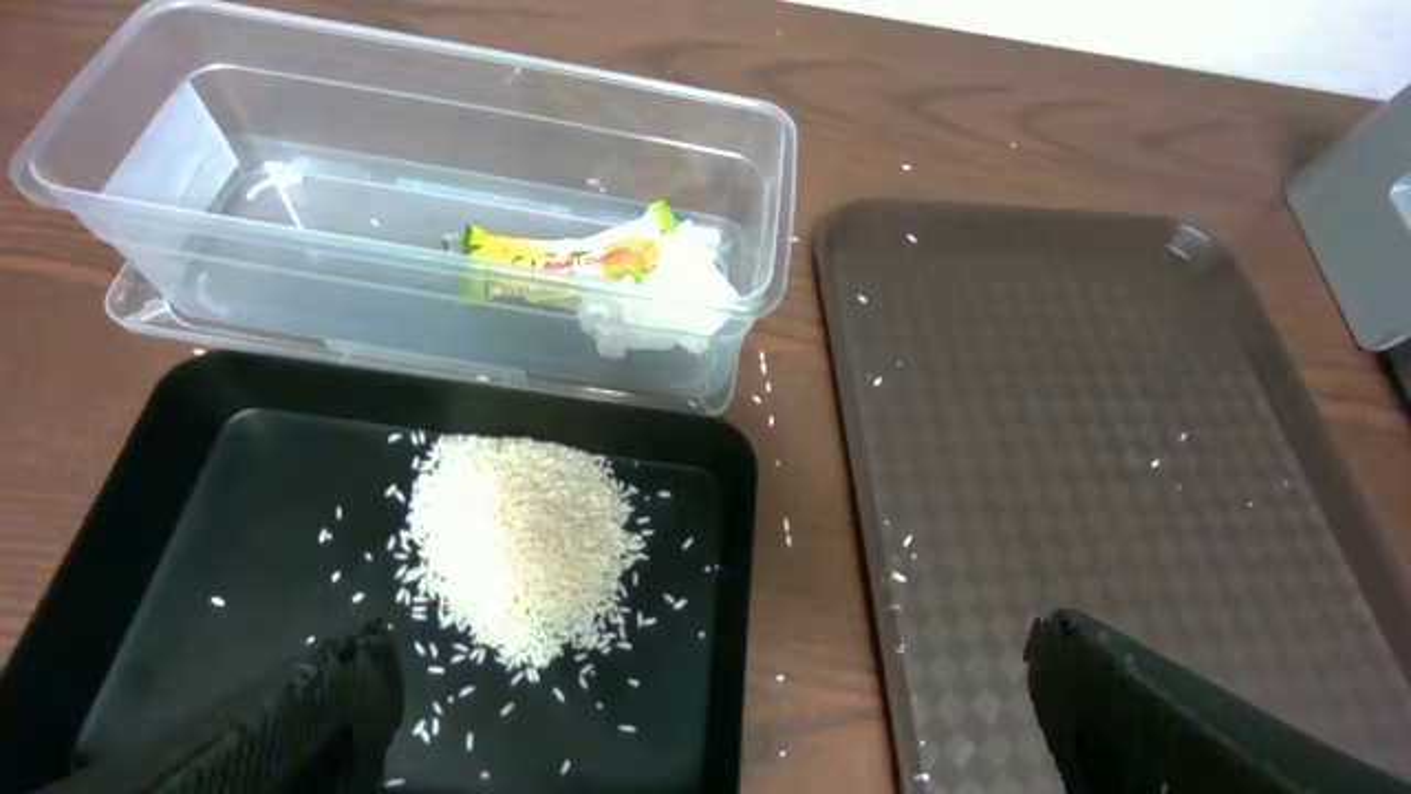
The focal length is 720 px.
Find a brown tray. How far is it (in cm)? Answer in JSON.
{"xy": [1099, 475], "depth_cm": 40.2}
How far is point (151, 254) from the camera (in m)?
0.32
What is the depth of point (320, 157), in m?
0.43
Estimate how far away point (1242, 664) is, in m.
0.36
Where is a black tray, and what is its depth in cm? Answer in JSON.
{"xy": [256, 451], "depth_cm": 34.3}
